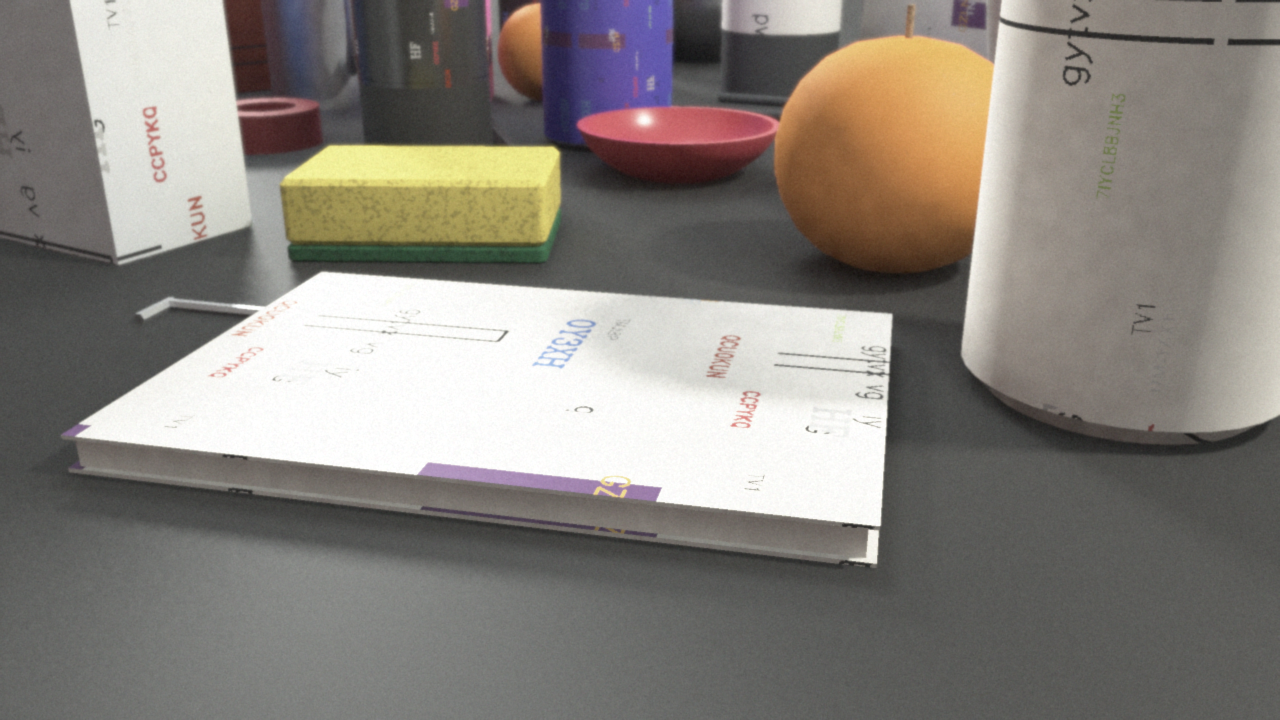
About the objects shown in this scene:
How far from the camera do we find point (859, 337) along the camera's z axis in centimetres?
29.7

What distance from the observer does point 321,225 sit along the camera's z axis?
1.261 feet

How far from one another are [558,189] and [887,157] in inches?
5.50

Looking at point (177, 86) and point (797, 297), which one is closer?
point (797, 297)

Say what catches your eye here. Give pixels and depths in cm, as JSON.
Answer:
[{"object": "bowl", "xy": [678, 128], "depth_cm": 54.8}]

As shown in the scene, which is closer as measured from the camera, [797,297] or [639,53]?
[797,297]

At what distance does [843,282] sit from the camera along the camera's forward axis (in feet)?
1.212

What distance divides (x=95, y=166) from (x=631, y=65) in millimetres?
257

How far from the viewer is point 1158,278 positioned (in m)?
0.239

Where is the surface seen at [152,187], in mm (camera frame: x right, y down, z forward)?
(-170, -60, 391)

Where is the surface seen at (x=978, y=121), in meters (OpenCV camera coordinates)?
(0.101, -0.071, 0.336)

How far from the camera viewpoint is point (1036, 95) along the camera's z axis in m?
0.246

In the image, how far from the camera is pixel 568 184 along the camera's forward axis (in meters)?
0.498

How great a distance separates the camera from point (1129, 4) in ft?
0.737

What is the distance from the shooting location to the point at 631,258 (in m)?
0.394

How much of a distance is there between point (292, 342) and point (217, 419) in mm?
47

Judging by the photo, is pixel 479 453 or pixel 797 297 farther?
pixel 797 297

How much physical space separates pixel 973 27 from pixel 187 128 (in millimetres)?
465
